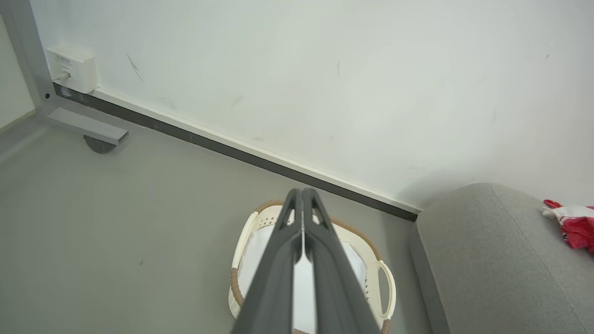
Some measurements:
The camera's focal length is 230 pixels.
<question>what is distance of pixel column 49, row 55 to the camera
I need it in cm. Answer in a sentence.</question>
<answer>The image puts pixel column 49, row 55 at a depth of 50.2 cm.</answer>
<question>From this vantage point, how far off is pixel column 388, row 30 (cm)? Answer in a sentence.</question>
<answer>Looking through the camera, pixel column 388, row 30 is about 46.9 cm away.</answer>
<question>the depth at pixel column 317, row 107 (cm)? Answer in a sentence.</question>
<answer>Pixel column 317, row 107 sits 59.9 cm from the camera.</answer>
<question>am i right that pixel column 330, row 137 is further from camera than pixel column 98, row 217
Write 1 for yes and 0 for no.</question>
<answer>1</answer>
<question>Order pixel column 509, row 138 and pixel column 109, row 246 by distance to the camera: which is closest? Answer in a sentence.</question>
<answer>Of pixel column 509, row 138 and pixel column 109, row 246, the shallower in depth is pixel column 109, row 246.</answer>
<question>How far does pixel column 317, row 107 sit from pixel column 509, row 138 (cm)? Answer in a sentence.</question>
<answer>The distance separating pixel column 509, row 138 and pixel column 317, row 107 is roughly 54.6 cm.</answer>
